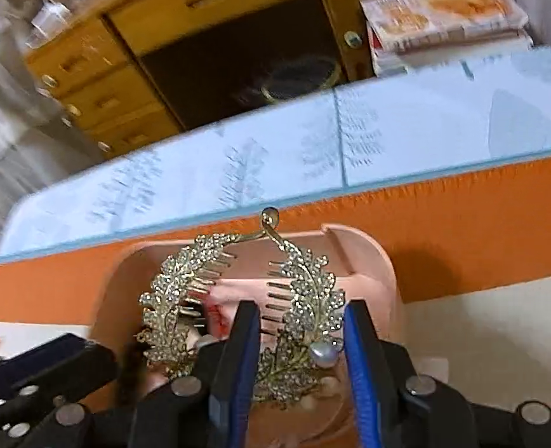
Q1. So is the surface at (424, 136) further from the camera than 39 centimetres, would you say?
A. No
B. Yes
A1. A. No

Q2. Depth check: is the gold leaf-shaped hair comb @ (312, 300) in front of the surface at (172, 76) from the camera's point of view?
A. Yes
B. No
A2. A. Yes

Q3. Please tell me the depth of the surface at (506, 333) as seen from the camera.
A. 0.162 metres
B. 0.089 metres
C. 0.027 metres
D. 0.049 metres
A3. A. 0.162 metres

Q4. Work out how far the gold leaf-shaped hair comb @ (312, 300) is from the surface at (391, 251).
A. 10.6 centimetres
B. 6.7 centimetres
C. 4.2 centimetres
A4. A. 10.6 centimetres

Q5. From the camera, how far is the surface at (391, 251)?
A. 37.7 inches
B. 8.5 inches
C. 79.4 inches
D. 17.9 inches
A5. B. 8.5 inches

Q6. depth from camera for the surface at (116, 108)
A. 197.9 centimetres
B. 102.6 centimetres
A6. B. 102.6 centimetres

